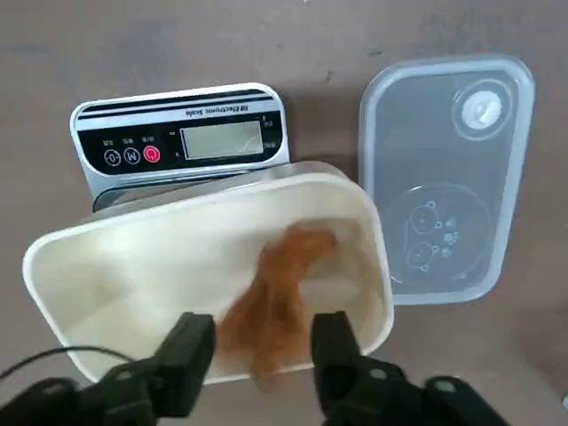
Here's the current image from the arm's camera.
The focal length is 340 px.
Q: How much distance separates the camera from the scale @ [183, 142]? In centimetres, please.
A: roughly 23.4 centimetres
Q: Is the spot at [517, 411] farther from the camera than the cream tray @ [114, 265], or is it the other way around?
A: the spot at [517, 411]
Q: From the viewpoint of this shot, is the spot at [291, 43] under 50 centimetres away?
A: yep
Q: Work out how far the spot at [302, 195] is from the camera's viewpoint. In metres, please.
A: roughly 0.212 metres
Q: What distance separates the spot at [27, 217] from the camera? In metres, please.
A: roughly 0.279 metres
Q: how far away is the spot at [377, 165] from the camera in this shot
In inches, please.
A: roughly 9.9 inches
